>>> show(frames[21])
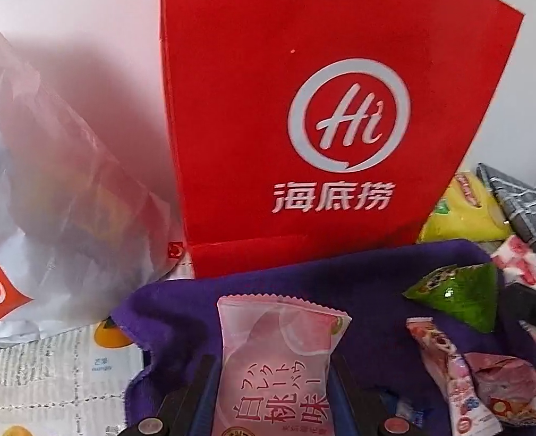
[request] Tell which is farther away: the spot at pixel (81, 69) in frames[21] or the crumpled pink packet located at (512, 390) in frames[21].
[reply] spot at pixel (81, 69) in frames[21]
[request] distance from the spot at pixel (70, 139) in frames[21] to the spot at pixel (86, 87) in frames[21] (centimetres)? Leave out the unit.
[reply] 7.8
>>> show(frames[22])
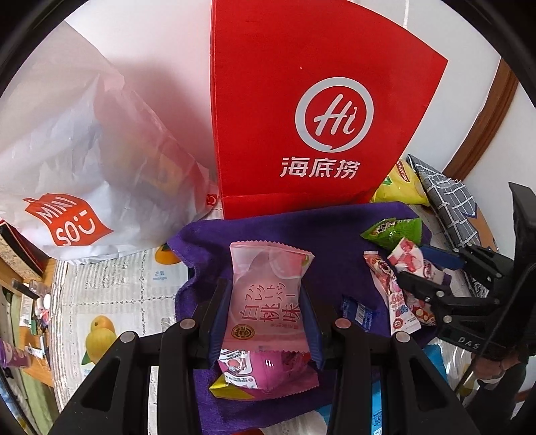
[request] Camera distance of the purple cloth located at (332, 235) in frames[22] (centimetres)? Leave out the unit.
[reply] 26.8
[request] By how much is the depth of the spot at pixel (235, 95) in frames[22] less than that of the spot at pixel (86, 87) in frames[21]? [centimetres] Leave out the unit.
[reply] 9.3
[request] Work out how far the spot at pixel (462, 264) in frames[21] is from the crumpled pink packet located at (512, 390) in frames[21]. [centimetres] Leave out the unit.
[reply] 14.6
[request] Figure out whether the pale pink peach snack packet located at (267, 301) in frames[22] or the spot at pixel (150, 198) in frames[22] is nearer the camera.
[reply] pale pink peach snack packet located at (267, 301) in frames[22]
